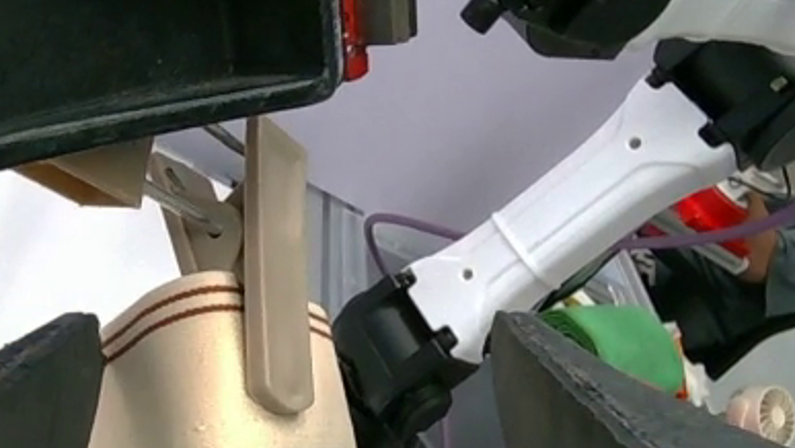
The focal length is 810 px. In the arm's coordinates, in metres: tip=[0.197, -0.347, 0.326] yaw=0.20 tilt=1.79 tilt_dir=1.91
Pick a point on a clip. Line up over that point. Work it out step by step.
Clip: at (276, 272)
Spot straight below the gripper: (294, 325)
Offset right in the image ≈ -0.007 m
Offset up in the image ≈ 0.004 m
Image right, in the arm's axes = (cos(yaw), sin(yaw)) = (cos(0.20), sin(0.20)) = (0.980, 0.199)
Image up, in the arm's axes = (-sin(yaw), cos(yaw)) = (-0.199, 0.980)
Move = offset right × image right + offset up × image up = -0.007 × (0.980, 0.199) + 0.004 × (-0.199, 0.980) = (-0.008, 0.003) m
New position = tip + move = (0.197, -0.347) + (-0.008, 0.003) = (0.189, -0.344) m
Length of the move = √((-0.008)² + 0.003²) = 0.009 m
Already lined up (within 0.02 m)? 0.009 < 0.02, so yes
